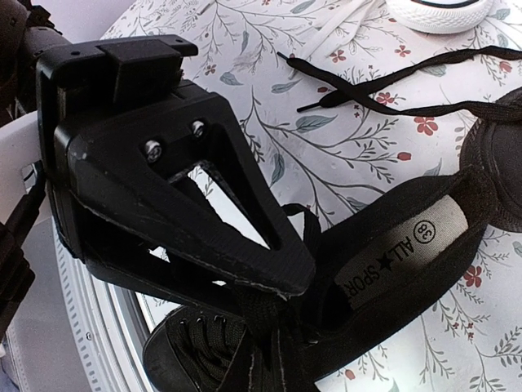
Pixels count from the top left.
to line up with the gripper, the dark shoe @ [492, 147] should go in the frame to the left.
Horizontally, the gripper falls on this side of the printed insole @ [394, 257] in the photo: left
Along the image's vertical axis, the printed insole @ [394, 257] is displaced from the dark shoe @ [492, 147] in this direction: down.
